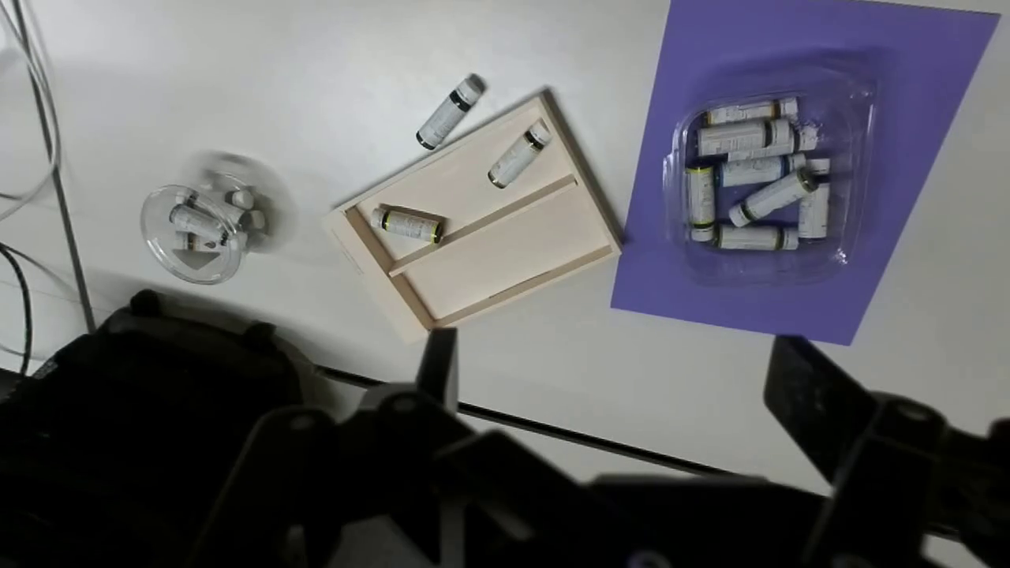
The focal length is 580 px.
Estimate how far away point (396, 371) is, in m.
0.77
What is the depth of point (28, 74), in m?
0.65
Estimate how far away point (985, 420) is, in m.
0.65
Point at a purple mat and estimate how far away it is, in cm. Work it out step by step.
Position in the image: (908, 102)
Opposite edges: (645, 129), (923, 184)
Size in the image = √((923 − 645)² + (184 − 129)²) = 283 px
Real size ≈ 26.3 cm
Depth = focal length × real size ÷ size in the image = 580 × 26.3 ÷ 283 = 53.9 cm
